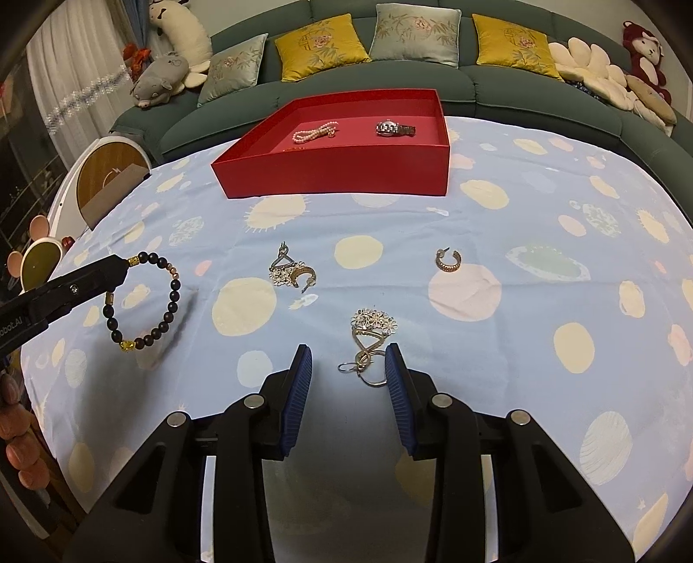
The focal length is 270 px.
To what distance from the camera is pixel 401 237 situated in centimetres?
19.2

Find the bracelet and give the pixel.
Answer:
(175,297)

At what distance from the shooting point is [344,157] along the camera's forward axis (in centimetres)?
21.0

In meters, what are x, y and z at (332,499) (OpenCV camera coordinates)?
(-0.007, 0.104, 0.095)

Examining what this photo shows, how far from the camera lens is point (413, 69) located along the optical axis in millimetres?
726

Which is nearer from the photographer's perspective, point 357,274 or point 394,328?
point 394,328

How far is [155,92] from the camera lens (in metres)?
0.816

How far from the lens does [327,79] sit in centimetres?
79.2

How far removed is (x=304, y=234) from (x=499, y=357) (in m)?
0.168

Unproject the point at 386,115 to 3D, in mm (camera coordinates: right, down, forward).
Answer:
(65, -268, 369)

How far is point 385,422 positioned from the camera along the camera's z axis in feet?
0.384

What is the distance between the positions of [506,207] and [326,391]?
204mm

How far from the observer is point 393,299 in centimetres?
16.1

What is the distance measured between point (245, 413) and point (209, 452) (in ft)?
0.062

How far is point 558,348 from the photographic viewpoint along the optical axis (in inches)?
4.61

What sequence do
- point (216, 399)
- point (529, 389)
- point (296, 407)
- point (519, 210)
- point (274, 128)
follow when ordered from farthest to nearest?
point (274, 128) → point (519, 210) → point (216, 399) → point (529, 389) → point (296, 407)

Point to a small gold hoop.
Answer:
(448, 259)

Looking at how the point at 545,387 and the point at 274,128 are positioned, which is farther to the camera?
the point at 274,128

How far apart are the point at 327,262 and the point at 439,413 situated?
5.42 inches
